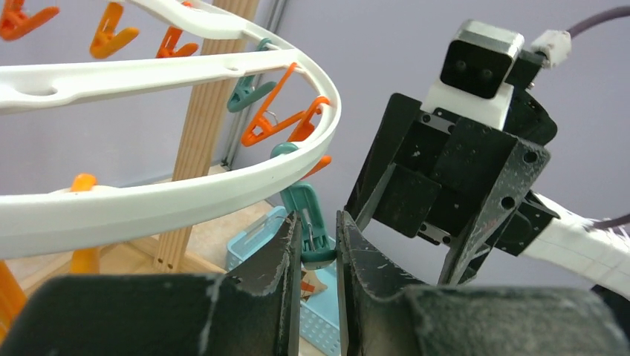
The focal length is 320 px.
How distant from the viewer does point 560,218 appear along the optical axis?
314 millimetres

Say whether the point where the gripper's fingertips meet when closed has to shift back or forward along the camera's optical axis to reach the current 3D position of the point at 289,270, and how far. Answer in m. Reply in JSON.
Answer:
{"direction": "back", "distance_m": 0.068}

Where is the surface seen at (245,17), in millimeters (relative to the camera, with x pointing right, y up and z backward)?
(-84, 182, -361)

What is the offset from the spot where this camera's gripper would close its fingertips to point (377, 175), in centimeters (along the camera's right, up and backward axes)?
(3.8, 2.1, -6.8)

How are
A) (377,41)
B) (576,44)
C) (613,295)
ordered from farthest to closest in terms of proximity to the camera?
(377,41), (576,44), (613,295)

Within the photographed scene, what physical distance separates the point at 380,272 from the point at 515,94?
0.251 m

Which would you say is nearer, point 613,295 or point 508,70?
point 508,70

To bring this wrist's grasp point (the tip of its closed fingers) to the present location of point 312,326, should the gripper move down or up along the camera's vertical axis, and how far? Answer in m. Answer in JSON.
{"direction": "down", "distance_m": 0.247}

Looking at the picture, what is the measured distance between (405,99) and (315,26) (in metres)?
0.639

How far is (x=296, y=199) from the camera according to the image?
144 millimetres

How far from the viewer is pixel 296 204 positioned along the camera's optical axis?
14.4 cm

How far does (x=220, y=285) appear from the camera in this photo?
1.38 inches

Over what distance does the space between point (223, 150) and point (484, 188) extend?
0.880 m

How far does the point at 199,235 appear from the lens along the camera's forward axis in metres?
0.702

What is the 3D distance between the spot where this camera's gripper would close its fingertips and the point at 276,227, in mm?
663

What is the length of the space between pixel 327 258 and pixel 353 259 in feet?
0.172

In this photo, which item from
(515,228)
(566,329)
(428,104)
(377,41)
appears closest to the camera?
(566,329)

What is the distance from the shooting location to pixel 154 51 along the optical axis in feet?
2.020

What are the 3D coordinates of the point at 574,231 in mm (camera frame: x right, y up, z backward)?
(255, -54, -317)

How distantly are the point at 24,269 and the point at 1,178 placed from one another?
0.553 ft

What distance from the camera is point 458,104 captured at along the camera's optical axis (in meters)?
0.237

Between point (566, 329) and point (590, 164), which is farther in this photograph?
point (590, 164)

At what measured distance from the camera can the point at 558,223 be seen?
313mm

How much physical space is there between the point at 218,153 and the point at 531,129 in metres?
0.865

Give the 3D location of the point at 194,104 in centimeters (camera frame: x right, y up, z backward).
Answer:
(-16.9, 9.8, -42.9)

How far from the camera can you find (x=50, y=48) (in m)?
0.495

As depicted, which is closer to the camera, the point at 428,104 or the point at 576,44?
the point at 428,104
